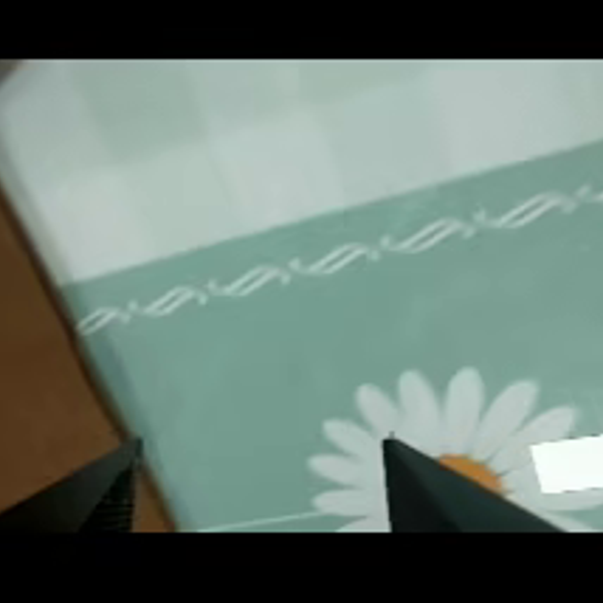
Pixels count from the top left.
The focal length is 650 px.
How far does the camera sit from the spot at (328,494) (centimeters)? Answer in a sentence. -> Seen from the camera, the spot at (328,494) lies at a depth of 31.2 centimeters.
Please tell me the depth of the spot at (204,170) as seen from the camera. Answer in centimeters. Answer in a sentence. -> The camera sees the spot at (204,170) at a depth of 26.4 centimeters.
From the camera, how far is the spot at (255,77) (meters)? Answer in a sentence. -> The spot at (255,77) lies at roughly 0.247 meters from the camera.
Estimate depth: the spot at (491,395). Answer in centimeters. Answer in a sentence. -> The depth of the spot at (491,395) is 28.4 centimeters.
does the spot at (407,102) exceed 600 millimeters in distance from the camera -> No.
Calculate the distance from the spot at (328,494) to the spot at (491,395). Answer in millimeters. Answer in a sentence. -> The spot at (328,494) and the spot at (491,395) sit about 91 millimeters from each other.
